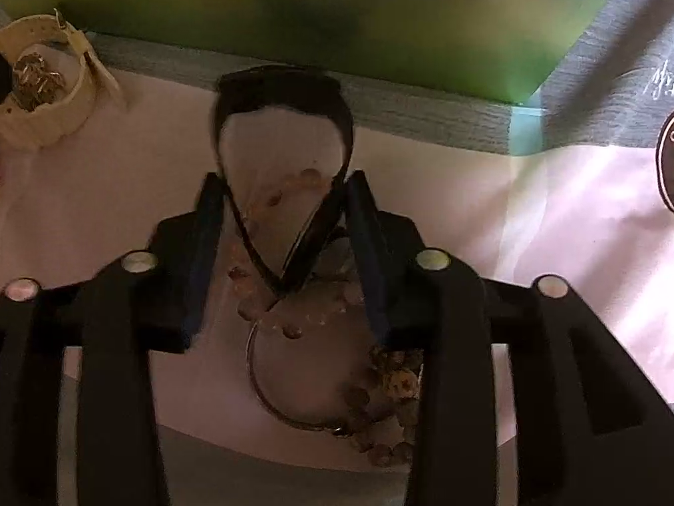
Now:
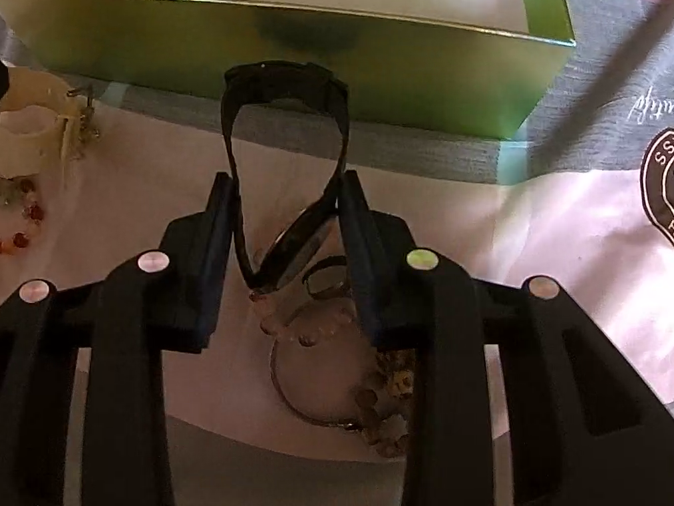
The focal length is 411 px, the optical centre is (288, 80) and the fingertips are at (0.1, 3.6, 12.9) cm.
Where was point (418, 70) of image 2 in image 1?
[428, 17]
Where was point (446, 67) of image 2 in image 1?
[460, 15]
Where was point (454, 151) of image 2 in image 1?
[462, 114]
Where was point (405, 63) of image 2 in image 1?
[412, 11]
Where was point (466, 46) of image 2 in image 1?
out of view
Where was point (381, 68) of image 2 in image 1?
[384, 17]
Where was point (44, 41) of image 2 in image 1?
out of view
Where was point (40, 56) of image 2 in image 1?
[7, 6]
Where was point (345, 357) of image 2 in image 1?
[334, 351]
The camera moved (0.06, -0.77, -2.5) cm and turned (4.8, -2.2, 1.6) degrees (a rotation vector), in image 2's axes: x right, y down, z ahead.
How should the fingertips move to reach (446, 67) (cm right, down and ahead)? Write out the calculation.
In image 1: (460, 15)
Lens distortion: too large to triangulate
Estimated depth ≈ 14.3 cm
Right of the camera ≈ 5.8 cm
Down from the camera ≈ -0.5 cm
From the fingertips = (right, down, depth) − fingertips = (5.8, -0.5, 14.3) − (0.1, 3.6, 12.9) = (5.7, -4.1, 1.4) cm
Between the fingers? no
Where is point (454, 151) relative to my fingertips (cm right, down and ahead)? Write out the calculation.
In image 1: (462, 114)
Lens distortion: small
With the camera's turn undone = (462, 114) rotated by (-4.8, 2.2, -1.6) degrees = (484, 145)
Shift in x = 484 − 454 = 30 px
Pixels from centre = 484 − 288 = 196 px
Depth = (focal length × move right − pixels from centre × move ahead) / shift = (411 × 0.06 − 196 × (-2.5)) / 30 = (24.66 − (-490)) / 30 = 514.66 / 30 = 17.2 cm
Right of the camera ≈ 7.5 cm
Down from the camera ≈ 3.2 cm
From the fingertips = (right, down, depth) − fingertips = (7.5, 3.2, 17.2) − (0.1, 3.6, 12.9) = (7.4, -0.4, 4.3) cm
Between the fingers? no
